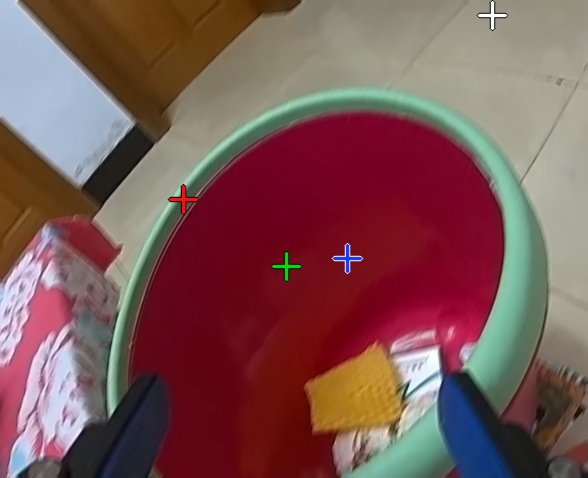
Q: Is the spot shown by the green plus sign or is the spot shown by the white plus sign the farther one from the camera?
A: The spot shown by the white plus sign.
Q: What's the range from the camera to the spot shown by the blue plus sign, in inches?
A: 13.8 in.
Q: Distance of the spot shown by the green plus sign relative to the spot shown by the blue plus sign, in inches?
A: 1.8 in.
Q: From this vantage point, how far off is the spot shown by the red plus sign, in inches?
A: 12.1 in.
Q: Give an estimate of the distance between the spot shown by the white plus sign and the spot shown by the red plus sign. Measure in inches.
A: 49.7 in.
